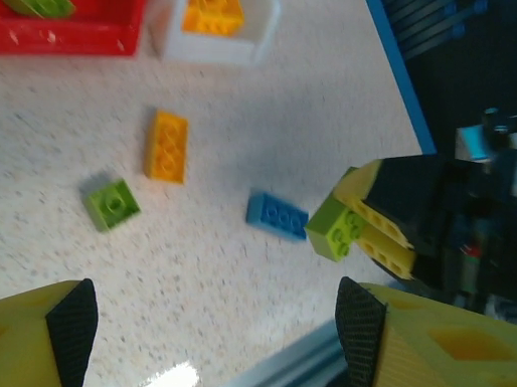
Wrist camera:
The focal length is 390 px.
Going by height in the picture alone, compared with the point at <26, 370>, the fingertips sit higher.
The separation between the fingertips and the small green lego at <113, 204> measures 227 millimeters.
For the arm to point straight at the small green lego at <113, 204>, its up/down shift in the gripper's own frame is 99 millimeters down.
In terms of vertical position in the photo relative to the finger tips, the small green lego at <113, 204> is further up.
